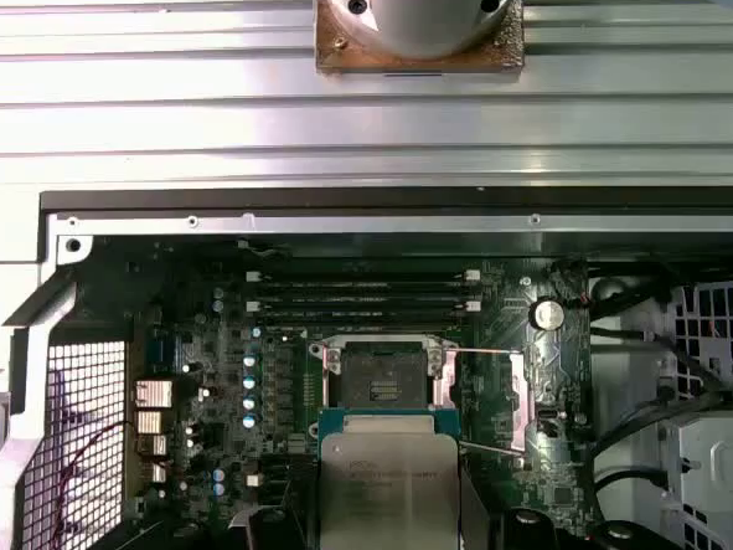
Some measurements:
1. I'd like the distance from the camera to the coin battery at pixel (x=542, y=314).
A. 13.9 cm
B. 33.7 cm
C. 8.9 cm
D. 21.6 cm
B
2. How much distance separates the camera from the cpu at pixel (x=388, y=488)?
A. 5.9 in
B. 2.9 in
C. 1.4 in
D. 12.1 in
A
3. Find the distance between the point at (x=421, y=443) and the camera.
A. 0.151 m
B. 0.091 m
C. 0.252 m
A
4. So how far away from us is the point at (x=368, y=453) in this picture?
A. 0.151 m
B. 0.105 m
A
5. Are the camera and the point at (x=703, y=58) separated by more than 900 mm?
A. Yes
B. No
B
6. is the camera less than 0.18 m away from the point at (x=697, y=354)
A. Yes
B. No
B
